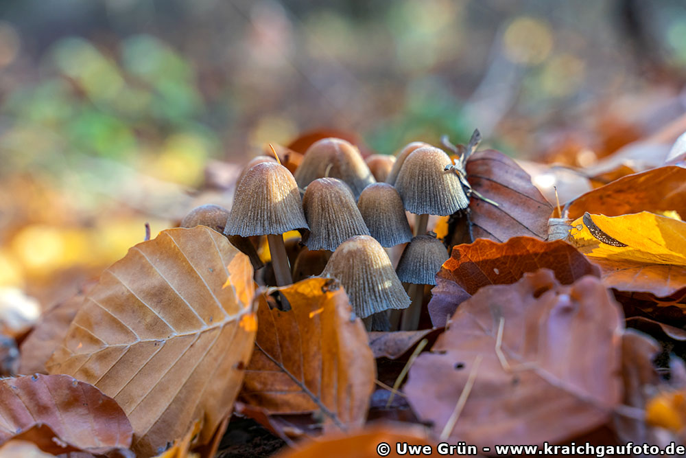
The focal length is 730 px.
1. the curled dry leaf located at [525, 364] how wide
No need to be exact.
That'd be about 2 inches.
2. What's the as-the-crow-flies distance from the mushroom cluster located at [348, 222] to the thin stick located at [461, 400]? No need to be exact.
3 inches
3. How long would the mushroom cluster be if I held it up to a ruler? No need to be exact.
Approximately 3 inches.
